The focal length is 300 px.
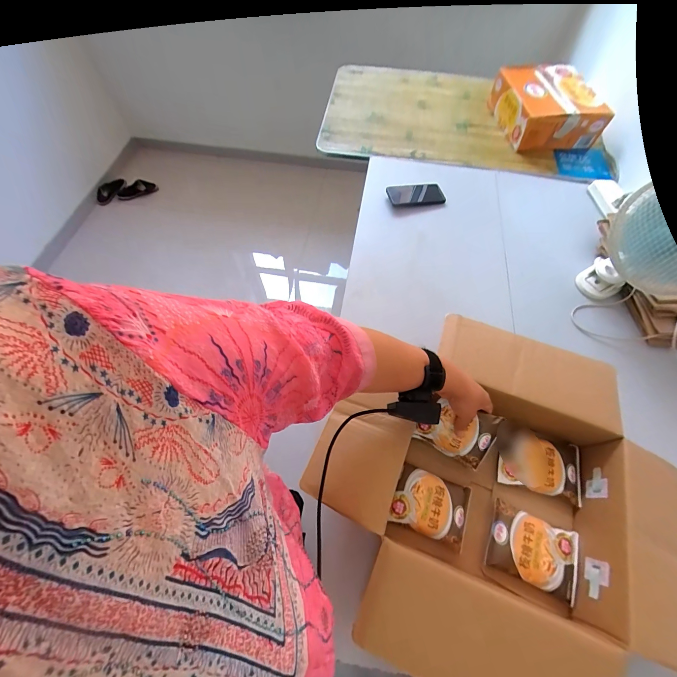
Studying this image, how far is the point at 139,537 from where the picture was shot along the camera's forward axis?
0.142 meters

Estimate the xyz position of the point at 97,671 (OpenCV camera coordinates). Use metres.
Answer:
(-0.096, 0.133, 0.121)

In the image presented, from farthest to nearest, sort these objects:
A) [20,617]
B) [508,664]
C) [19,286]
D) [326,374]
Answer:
[508,664] > [326,374] > [19,286] > [20,617]

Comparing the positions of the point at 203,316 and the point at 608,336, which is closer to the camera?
the point at 203,316

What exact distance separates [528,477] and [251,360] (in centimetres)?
54.7

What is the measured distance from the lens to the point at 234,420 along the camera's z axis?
19.5cm

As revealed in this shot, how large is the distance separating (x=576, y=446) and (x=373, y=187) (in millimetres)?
762

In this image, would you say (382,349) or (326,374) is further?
(382,349)

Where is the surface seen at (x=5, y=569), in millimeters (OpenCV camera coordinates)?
(-116, 81, 106)

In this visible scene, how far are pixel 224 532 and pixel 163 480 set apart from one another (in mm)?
56

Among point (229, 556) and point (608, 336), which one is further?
point (608, 336)

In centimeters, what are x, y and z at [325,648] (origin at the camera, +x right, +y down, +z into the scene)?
(-1.0, 24.8, 24.3)

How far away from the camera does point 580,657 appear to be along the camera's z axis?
34.8 cm

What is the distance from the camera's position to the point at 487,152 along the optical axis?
0.994 m

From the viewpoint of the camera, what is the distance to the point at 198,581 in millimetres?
162

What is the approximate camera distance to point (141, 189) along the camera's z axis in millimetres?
2155

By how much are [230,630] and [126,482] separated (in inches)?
4.23

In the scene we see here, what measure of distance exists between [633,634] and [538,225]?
33.15 inches

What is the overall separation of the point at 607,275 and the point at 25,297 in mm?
944

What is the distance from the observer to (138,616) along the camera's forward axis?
13.4 cm

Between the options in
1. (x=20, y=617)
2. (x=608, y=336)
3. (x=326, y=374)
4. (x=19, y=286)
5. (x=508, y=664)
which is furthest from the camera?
(x=608, y=336)

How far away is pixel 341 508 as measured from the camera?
0.436 m

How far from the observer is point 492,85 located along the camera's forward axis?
1.039m
